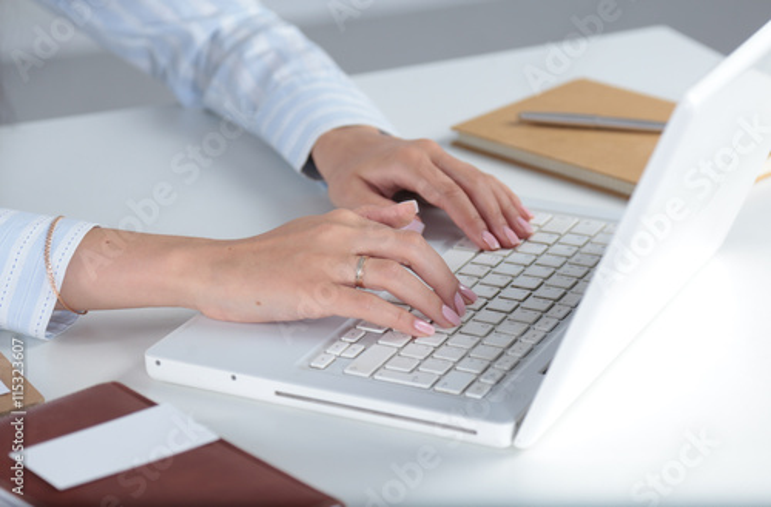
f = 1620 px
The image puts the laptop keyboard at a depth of 98.6 cm.
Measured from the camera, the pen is 130.3 cm away.
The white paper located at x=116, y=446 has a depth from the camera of 87.4 cm.
